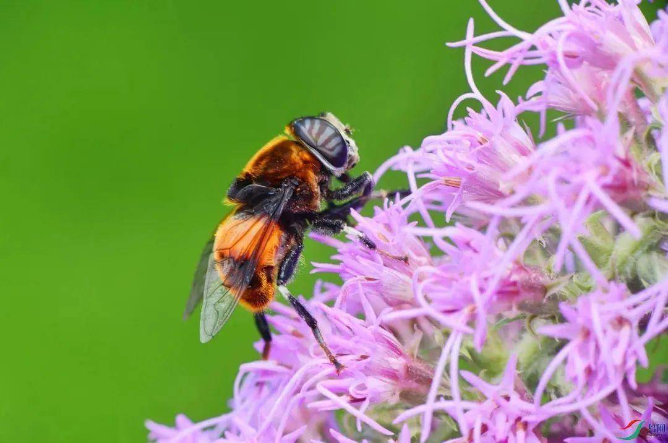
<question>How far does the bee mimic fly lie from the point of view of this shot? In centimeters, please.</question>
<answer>Approx. 8 cm.</answer>
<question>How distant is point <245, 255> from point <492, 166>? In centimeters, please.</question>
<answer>Approx. 2 cm.</answer>
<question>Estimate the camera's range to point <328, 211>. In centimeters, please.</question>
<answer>Approx. 8 cm.</answer>
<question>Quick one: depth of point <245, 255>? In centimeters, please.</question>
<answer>Approx. 8 cm.</answer>
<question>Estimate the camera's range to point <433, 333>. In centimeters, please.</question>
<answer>Approx. 7 cm.</answer>
